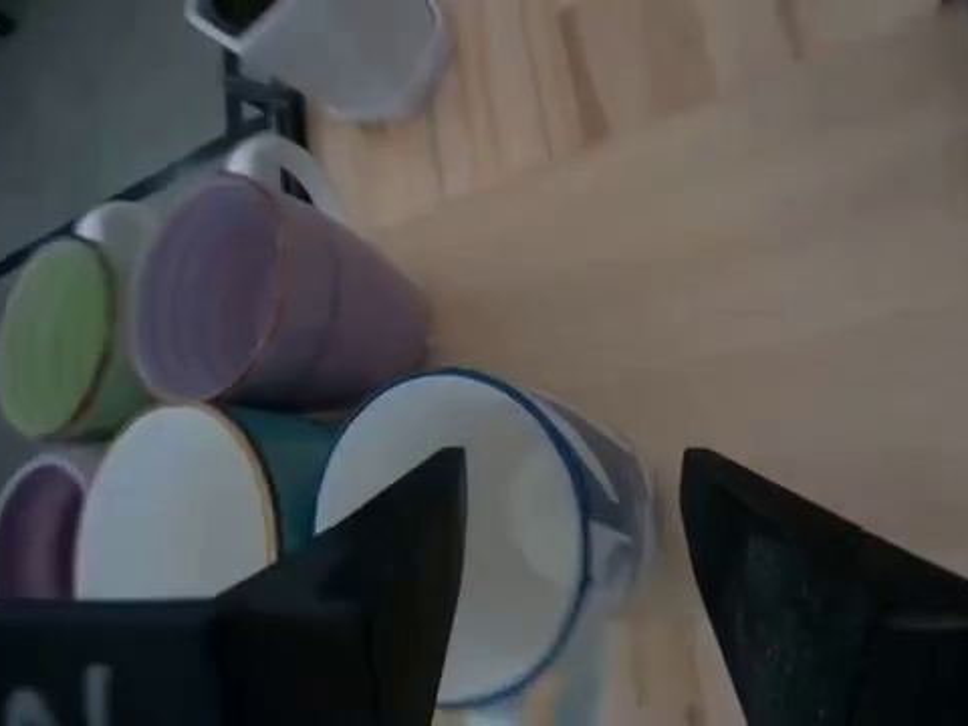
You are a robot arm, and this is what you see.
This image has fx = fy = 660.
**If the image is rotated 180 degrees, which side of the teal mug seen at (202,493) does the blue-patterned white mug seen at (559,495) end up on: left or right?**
left

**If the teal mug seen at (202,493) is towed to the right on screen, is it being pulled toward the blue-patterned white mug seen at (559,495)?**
yes

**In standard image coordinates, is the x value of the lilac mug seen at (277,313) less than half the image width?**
yes

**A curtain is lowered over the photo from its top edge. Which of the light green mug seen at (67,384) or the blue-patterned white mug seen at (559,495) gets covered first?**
the light green mug

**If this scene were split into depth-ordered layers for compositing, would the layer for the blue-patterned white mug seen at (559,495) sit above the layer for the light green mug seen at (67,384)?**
yes

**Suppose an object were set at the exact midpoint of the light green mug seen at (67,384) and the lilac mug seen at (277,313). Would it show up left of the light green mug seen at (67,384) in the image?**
no

